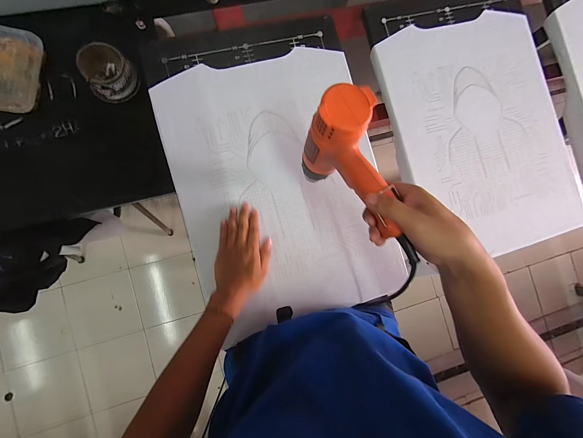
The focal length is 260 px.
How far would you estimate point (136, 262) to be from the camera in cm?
146.8

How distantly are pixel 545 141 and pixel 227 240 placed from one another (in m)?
0.763

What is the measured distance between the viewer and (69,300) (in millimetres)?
1344

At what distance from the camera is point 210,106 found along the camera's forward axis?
516mm

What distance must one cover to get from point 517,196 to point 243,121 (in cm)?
64.3

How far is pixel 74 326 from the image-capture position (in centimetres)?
133.2

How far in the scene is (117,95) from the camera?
1.923 ft

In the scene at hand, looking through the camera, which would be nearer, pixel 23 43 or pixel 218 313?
pixel 218 313

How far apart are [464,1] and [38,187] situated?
1.093m

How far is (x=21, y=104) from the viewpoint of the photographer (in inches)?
21.76

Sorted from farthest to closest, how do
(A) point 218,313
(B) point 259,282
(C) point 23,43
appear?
(C) point 23,43, (B) point 259,282, (A) point 218,313

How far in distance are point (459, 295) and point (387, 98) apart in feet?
1.436

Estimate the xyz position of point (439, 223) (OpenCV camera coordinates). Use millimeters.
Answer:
(152, 5, 267)

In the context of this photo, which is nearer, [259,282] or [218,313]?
[218,313]

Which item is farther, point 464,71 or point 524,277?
point 524,277

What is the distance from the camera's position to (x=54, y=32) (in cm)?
55.6

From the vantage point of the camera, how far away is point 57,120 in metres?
0.578

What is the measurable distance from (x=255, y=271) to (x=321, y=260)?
0.136m

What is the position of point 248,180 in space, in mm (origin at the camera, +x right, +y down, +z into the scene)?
(-84, -76, 516)

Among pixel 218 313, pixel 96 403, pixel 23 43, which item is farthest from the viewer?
pixel 96 403

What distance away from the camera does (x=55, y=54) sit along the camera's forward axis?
1.862 ft

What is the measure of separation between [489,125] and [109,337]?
70.65 inches

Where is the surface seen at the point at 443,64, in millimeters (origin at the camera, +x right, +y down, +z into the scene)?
(343, -349, 588)
